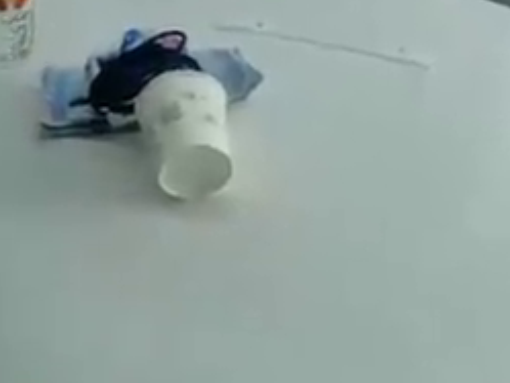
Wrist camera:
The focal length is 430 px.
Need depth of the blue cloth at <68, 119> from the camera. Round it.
roughly 37 centimetres
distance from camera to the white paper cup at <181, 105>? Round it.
roughly 29 centimetres
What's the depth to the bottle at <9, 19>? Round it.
roughly 37 centimetres
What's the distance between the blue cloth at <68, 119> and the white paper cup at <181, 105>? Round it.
roughly 13 centimetres
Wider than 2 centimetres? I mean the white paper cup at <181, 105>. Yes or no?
yes
